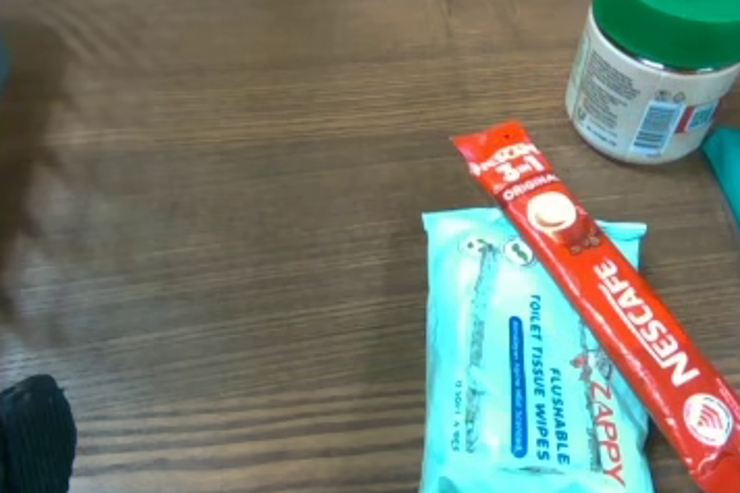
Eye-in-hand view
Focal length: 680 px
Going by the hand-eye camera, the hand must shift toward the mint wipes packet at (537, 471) down.
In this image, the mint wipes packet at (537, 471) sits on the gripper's right.
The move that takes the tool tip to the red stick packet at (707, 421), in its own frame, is 9 centimeters right, 8 centimeters down and 8 centimeters forward.
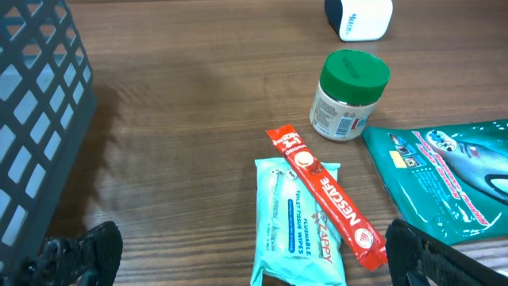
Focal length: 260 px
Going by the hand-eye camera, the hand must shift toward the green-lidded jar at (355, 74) up.
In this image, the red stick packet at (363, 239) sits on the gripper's right.
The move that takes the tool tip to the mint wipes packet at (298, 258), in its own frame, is 3 centimeters right, 9 centimeters down and 6 centimeters forward.
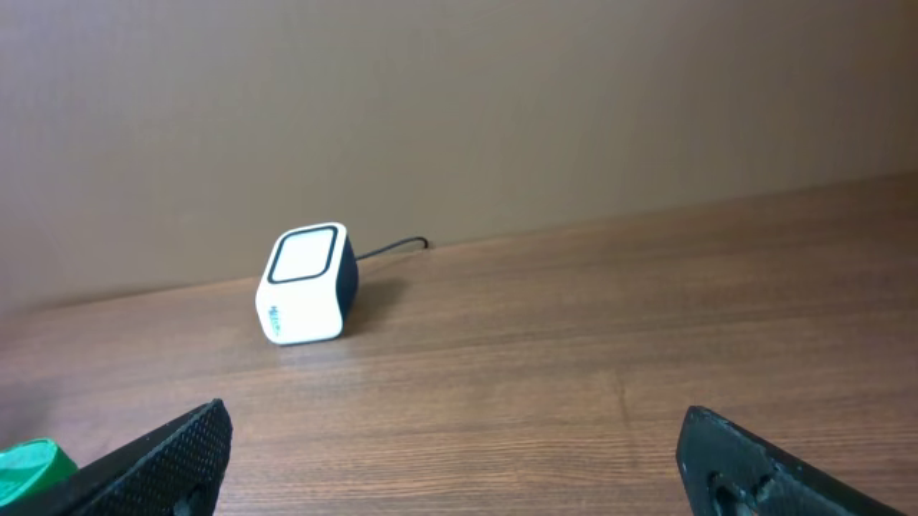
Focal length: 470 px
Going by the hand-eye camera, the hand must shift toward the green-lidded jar down.
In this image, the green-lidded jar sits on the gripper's left.
